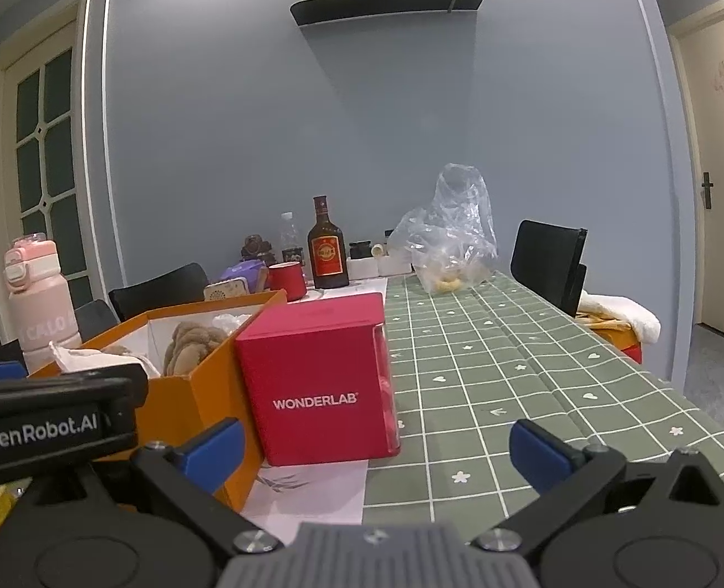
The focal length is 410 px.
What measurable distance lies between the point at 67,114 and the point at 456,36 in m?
1.580

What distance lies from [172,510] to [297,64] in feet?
4.499

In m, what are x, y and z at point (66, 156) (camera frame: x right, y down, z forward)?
(-1.266, -0.611, 1.374)

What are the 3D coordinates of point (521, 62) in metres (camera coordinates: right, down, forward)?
(0.513, -0.774, 1.138)

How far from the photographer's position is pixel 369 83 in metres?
1.185

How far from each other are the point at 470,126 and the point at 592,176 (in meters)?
0.451

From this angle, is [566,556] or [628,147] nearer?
[566,556]

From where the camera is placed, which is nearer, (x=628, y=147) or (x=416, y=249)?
(x=416, y=249)

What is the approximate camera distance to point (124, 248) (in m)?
1.327

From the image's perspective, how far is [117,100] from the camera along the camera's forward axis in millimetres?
1217

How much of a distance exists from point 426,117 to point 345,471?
1.143 metres

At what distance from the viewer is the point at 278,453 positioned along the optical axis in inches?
13.02

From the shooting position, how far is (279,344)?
31.0 centimetres

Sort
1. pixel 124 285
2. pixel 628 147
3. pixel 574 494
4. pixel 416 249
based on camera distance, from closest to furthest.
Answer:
1. pixel 574 494
2. pixel 416 249
3. pixel 628 147
4. pixel 124 285

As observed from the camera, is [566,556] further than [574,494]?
No

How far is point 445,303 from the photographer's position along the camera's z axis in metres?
0.803

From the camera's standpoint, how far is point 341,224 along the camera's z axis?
1.272 metres

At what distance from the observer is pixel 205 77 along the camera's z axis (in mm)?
1195

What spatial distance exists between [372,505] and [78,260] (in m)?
1.736

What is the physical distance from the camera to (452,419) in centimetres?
37.5

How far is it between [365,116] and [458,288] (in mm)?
656

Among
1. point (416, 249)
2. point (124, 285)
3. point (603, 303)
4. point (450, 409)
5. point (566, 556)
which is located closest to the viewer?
point (566, 556)

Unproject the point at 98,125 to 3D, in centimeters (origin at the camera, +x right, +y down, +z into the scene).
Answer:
(-98.6, -64.5, 122.7)
